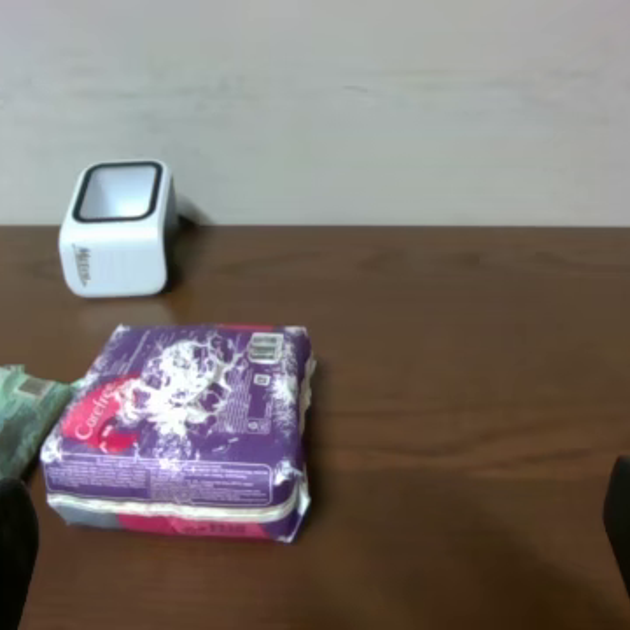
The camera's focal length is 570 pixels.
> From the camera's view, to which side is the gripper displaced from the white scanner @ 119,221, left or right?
right
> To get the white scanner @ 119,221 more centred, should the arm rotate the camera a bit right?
no
